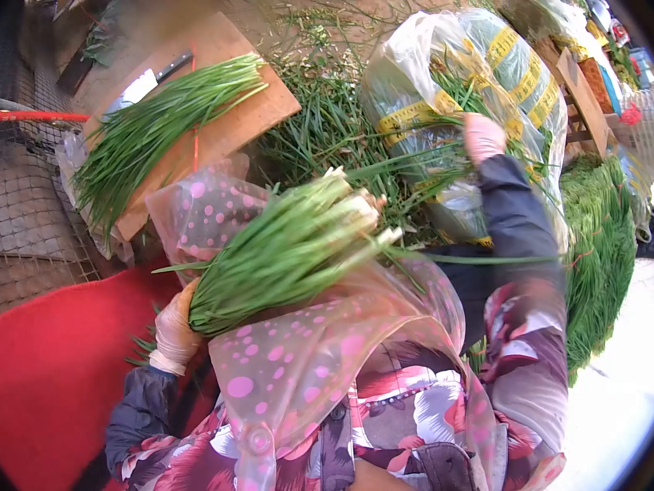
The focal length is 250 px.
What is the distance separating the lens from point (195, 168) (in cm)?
40.3

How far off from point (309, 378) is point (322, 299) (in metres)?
0.192

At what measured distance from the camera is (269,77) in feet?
1.307

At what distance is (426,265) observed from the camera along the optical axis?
1.617ft

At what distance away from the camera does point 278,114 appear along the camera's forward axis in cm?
41.1

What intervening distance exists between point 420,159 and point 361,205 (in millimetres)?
283

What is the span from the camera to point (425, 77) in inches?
13.76

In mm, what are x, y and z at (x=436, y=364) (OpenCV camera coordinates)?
(102, 108, 197)

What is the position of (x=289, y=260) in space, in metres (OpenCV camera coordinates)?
(-0.039, 0.016, 0.259)

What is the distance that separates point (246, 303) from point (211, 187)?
0.171 meters

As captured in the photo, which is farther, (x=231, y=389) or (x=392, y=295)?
(x=392, y=295)

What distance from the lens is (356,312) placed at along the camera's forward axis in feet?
0.877

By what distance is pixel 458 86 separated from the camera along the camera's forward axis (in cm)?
40.8

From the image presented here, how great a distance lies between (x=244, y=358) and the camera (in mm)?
216

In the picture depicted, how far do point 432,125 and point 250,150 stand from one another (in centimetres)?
47.0

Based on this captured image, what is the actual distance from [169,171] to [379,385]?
486mm

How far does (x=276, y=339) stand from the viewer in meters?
0.239

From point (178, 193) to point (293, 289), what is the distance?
0.721ft

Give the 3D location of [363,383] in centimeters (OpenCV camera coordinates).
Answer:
(3.1, 11.3, 18.3)
